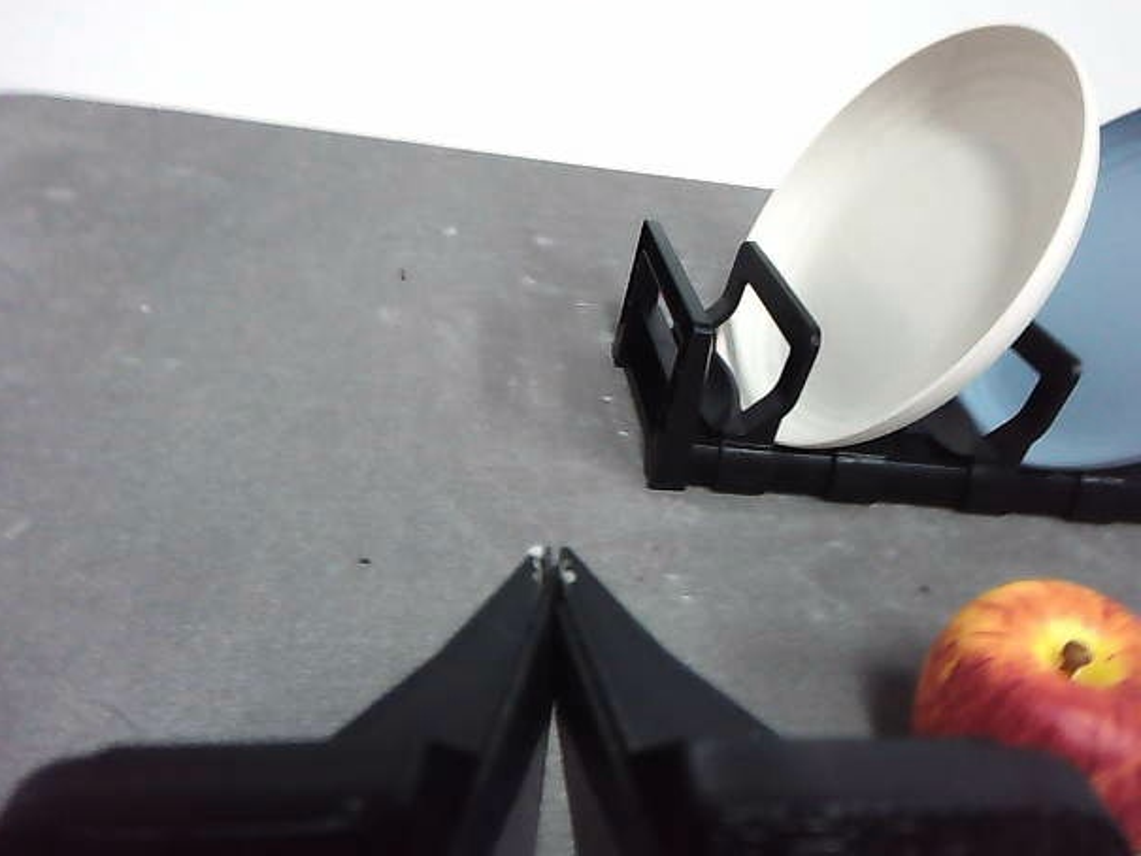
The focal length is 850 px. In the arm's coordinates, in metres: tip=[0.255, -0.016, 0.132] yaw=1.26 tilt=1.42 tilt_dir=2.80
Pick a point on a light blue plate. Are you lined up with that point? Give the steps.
Light blue plate: at (1092, 310)
Going straight down, the gripper lands: below the picture
Offset right in the picture ≈ 0.275 m
Offset up in the picture ≈ 0.291 m
Picture right, in the arm's axes = (cos(yaw), sin(yaw)) = (cos(1.26), sin(1.26)) = (0.306, 0.952)
Picture up, in the arm's axes = (-sin(yaw), cos(yaw)) = (-0.952, 0.306)
Move = offset right × picture right + offset up × picture up = 0.275 × (0.306, 0.952) + 0.291 × (-0.952, 0.306) = (-0.193, 0.351) m
New position = tip + move = (0.255, -0.016) + (-0.193, 0.351) = (0.062, 0.335) m
Length of the move = √((-0.193)² + 0.351²) = 0.401 m
Lined up (within 0.02 m)? 0.401 ≥ 0.02, so no
